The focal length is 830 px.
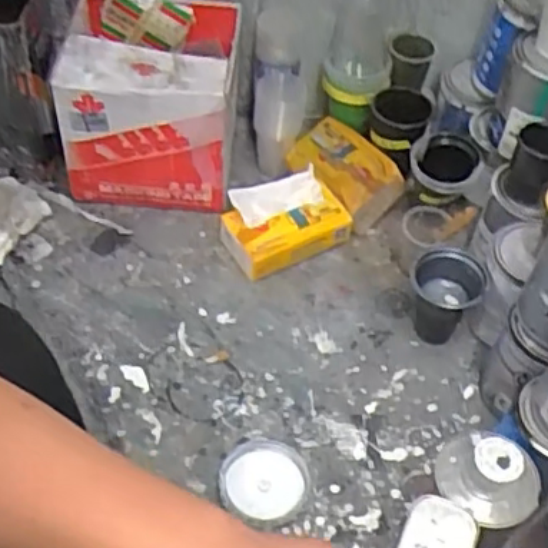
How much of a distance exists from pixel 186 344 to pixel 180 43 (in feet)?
1.50

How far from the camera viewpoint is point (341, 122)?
47.80 inches

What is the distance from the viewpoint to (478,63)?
120.6 centimetres

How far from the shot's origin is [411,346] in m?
1.08

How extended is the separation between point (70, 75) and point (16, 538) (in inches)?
33.23

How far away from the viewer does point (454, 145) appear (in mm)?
1154

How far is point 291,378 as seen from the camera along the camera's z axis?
1.04m

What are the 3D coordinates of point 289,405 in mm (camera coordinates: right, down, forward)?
(19, 162, 1005)

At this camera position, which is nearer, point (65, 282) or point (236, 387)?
point (236, 387)

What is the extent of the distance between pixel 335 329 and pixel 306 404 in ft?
0.41

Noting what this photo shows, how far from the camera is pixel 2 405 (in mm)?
369

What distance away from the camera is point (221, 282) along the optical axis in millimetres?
1150

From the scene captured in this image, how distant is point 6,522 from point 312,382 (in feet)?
2.34

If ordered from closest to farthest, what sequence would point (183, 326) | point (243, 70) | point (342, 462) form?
point (342, 462) < point (183, 326) < point (243, 70)

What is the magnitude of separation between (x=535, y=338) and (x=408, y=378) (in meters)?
0.19

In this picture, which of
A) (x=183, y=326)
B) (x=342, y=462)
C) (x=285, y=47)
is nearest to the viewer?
(x=342, y=462)

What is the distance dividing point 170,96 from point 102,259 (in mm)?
249

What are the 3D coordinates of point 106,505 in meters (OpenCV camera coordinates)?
(-0.073, 0.100, 0.351)

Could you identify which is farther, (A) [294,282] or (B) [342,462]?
(A) [294,282]

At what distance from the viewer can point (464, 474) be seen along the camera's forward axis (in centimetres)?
79.6

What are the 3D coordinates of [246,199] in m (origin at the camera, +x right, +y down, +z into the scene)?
(-0.037, -0.101, 1.141)

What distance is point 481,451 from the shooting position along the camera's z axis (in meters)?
0.77

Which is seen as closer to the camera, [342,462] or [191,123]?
[342,462]
